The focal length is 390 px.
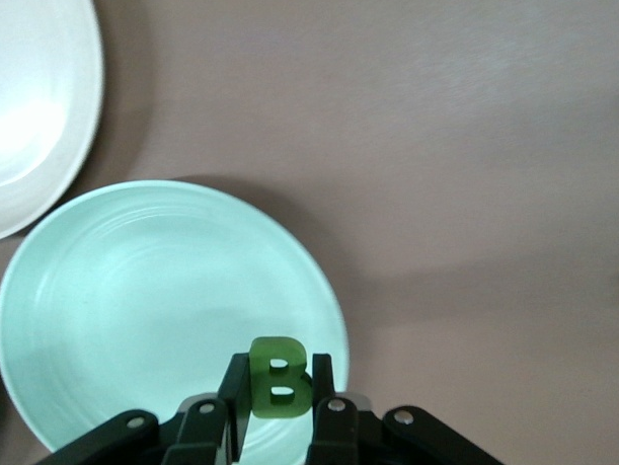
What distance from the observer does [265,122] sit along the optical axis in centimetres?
21.8

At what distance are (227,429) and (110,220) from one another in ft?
0.516

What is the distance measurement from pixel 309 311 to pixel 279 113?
11.3 cm

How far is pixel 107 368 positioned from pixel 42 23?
8.04 inches

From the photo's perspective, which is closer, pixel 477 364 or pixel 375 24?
pixel 375 24

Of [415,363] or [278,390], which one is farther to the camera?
[415,363]

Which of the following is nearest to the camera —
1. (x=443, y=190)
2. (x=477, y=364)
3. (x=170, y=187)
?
(x=170, y=187)

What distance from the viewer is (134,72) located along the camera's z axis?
21.5 centimetres

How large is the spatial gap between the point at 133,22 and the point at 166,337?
183mm

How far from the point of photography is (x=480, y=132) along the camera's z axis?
0.703 ft

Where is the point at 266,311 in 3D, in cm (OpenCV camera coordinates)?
(-2.6, 4.7, 23.5)

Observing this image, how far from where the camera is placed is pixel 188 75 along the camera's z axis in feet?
0.704

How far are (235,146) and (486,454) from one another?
184 millimetres

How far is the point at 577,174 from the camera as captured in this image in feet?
0.711

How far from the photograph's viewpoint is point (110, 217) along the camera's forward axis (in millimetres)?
222

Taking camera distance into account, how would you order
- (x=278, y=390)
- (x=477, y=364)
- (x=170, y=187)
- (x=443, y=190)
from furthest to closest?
(x=477, y=364), (x=443, y=190), (x=170, y=187), (x=278, y=390)

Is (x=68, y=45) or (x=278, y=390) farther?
(x=68, y=45)

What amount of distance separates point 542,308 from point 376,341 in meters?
0.101

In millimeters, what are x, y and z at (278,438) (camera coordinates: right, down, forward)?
(-19, 126, 239)

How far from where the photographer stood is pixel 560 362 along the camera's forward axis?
0.789 ft

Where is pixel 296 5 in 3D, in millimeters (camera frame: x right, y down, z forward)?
(-7, -120, 205)

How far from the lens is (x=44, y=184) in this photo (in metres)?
0.217

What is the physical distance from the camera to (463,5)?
201mm
